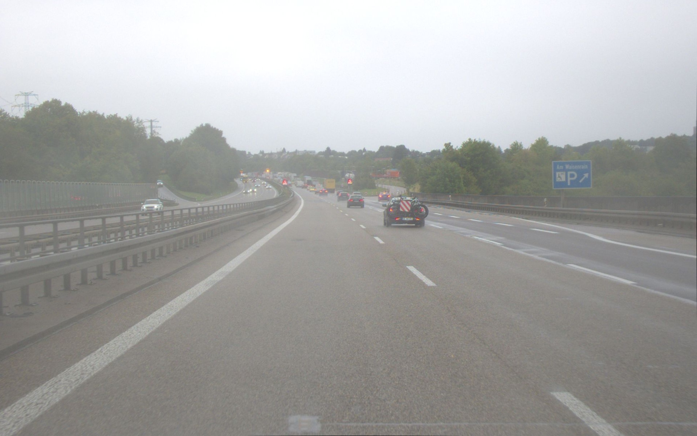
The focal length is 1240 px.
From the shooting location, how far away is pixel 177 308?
56.0 feet

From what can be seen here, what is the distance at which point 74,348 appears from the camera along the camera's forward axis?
1267 centimetres

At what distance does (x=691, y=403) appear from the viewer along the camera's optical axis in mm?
9414

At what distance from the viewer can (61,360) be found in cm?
1172

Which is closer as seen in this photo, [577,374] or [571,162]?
[577,374]

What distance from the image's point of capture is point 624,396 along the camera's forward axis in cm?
979

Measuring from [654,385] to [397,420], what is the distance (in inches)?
106

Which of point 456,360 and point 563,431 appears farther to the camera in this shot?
point 456,360

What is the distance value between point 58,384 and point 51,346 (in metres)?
2.79

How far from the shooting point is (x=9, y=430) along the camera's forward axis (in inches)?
321

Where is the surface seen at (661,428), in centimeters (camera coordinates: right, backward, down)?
(214, -842, 144)

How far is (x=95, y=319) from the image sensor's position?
15.4 meters

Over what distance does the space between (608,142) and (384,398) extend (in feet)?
230

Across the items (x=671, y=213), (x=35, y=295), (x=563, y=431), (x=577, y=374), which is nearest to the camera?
(x=563, y=431)

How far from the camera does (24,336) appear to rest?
42.9ft

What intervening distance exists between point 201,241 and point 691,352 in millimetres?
24826

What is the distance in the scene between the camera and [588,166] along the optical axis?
77.8m

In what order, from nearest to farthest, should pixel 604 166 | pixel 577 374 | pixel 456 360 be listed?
pixel 577 374 → pixel 456 360 → pixel 604 166

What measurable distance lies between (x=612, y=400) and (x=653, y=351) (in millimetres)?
3102

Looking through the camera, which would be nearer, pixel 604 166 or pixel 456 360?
pixel 456 360

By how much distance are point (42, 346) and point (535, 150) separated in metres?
67.1

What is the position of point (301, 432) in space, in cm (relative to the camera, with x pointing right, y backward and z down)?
(-29, -815, 142)

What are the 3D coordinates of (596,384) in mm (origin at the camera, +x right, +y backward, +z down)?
(2083, -10329, 1408)
